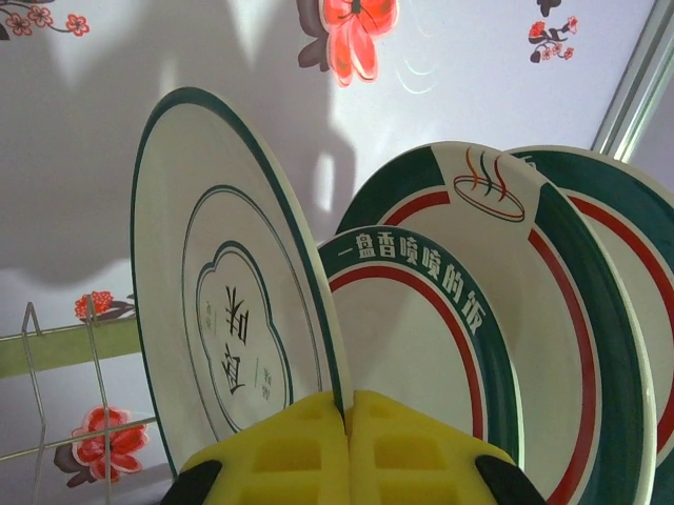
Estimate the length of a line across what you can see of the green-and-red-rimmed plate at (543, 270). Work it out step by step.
Actual size ≈ 14.9 cm
Opposite edges: (406, 153), (652, 473)
Size in the image = √((652 − 406)² + (473 − 153)²) = 404 px
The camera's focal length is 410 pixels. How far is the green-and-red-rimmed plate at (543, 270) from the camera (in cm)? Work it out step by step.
Distance = focal length × actual size ÷ size in the image = 410 × 14.9 ÷ 404 = 15.1 cm
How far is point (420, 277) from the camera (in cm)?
17.3
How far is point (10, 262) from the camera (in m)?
0.308
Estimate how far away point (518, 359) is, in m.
0.157
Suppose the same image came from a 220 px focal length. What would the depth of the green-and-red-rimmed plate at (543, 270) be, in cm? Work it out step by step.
Distance = focal length × actual size ÷ size in the image = 220 × 14.9 ÷ 404 = 8.1 cm
